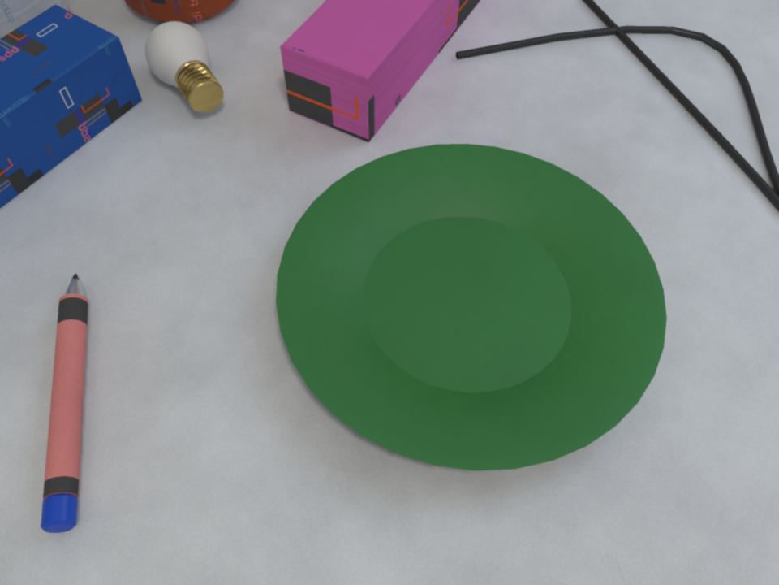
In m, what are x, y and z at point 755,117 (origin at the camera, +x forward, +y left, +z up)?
(0.319, -0.172, 0.082)

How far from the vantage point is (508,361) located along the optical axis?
246mm

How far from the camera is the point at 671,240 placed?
0.926 feet

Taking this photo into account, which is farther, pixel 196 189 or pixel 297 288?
pixel 196 189

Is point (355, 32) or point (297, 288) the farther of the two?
point (355, 32)

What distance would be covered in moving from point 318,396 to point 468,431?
0.167ft

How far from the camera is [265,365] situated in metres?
0.248

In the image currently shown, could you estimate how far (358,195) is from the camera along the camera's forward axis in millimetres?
277

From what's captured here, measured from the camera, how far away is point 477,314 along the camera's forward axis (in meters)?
0.257

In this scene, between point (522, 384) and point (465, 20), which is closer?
point (522, 384)

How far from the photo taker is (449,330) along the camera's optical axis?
25.3 cm

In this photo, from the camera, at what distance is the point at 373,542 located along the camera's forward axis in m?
0.215

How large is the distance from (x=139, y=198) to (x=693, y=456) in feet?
0.787

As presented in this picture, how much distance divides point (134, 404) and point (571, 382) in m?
0.154

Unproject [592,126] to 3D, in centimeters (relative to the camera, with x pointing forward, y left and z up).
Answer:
(31.9, -9.6, 7.8)

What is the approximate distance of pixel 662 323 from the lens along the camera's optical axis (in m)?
0.243

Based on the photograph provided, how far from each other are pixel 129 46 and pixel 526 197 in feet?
0.719

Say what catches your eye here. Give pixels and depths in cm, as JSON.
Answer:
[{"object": "pen", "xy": [66, 413], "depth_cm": 22.7}, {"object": "bulb", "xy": [184, 64], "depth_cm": 30.6}]
